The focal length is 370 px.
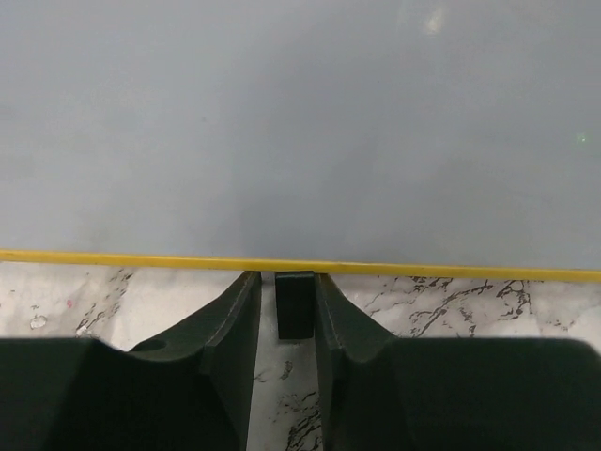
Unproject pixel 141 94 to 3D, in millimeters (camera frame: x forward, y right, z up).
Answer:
(131, -58, 49)

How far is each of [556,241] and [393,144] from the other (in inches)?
3.19

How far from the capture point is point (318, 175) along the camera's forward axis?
0.469 ft

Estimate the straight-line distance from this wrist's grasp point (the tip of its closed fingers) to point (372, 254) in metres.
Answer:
0.036

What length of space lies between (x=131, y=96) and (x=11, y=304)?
0.326 ft

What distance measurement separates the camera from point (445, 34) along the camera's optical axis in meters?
0.121

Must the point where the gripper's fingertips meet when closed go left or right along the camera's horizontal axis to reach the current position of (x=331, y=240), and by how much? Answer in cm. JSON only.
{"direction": "right", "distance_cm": 1.8}

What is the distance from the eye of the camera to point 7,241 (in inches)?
6.05

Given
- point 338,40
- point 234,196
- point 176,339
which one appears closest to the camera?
point 176,339

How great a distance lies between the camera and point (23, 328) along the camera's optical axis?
0.481 ft

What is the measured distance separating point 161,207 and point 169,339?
0.082 meters

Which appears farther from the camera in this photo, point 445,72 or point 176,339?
point 445,72

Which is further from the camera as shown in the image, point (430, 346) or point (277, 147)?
point (277, 147)

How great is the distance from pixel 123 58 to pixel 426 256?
13.6 centimetres

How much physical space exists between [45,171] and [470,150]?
165 millimetres

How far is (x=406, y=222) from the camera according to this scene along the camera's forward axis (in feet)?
0.488

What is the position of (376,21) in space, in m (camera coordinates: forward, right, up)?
(0.119, 0.024, 0.068)

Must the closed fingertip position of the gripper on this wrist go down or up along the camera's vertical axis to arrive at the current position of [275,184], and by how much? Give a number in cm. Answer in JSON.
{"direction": "up", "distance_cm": 3.7}

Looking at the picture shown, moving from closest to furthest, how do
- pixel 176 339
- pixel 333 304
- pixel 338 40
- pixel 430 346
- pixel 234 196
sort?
pixel 430 346
pixel 176 339
pixel 333 304
pixel 338 40
pixel 234 196

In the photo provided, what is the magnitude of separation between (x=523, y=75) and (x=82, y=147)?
0.163 meters

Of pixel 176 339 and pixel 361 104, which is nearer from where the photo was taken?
pixel 176 339

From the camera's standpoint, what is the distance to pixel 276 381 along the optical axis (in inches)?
5.57

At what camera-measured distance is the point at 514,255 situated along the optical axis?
0.152 meters

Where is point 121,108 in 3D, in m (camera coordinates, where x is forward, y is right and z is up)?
(0.133, -0.066, 0.044)

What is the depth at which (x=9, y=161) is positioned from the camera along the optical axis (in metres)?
0.144

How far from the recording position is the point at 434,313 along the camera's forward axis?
5.92 inches

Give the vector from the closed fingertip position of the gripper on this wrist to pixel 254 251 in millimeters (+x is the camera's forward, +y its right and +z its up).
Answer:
(3, -13, 10)
